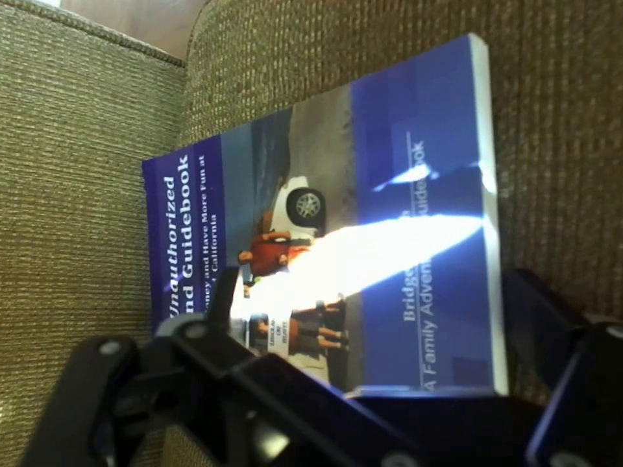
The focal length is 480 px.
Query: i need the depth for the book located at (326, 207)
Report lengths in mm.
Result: 206
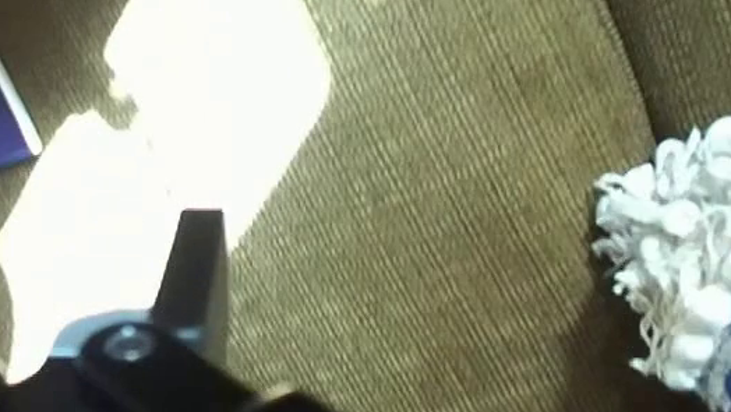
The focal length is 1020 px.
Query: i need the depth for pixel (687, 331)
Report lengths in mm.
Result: 389
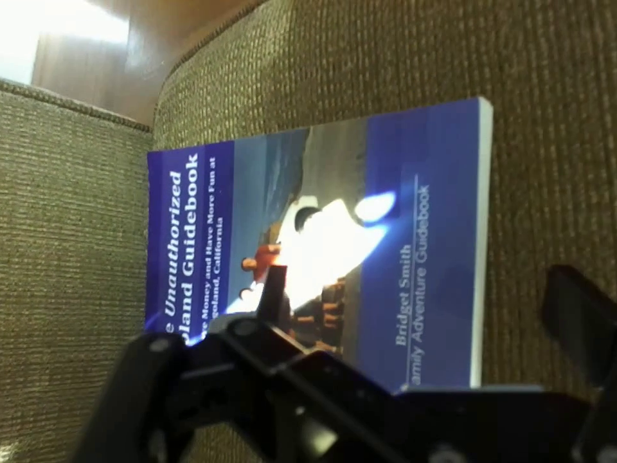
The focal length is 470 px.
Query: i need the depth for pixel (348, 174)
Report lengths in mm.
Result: 219
